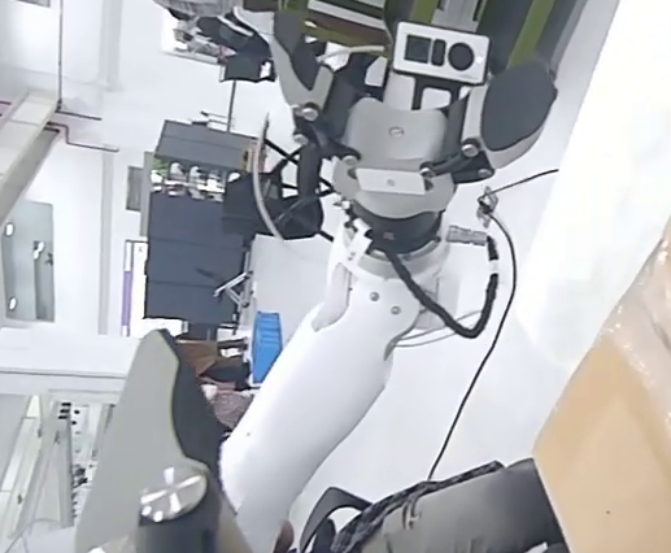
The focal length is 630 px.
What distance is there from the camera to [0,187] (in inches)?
256.78

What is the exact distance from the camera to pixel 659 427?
20.9cm

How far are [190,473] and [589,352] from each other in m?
0.21

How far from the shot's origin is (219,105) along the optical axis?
623.9 cm

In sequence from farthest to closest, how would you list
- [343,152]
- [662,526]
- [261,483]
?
[261,483] → [343,152] → [662,526]

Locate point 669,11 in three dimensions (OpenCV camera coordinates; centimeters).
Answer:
(25.0, -20.9, 43.9)

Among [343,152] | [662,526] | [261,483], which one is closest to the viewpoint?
[662,526]

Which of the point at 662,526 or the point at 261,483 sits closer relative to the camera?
the point at 662,526

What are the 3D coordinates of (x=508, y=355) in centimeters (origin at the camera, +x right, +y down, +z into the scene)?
(53.6, 26.1, 195.6)

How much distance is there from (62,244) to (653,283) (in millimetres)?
6848

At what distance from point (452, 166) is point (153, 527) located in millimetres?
285

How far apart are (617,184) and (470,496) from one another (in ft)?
2.27

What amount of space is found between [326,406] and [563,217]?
0.28 m

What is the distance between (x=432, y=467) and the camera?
2361 millimetres

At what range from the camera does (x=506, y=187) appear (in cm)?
203.5

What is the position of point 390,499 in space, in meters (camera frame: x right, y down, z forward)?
(0.095, 0.433, 1.198)

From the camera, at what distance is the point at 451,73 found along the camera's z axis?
413 millimetres

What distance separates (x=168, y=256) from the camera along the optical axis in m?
5.65

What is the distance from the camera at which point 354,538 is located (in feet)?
3.85

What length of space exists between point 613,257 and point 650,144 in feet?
0.32

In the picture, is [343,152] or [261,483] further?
[261,483]

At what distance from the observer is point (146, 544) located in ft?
0.28
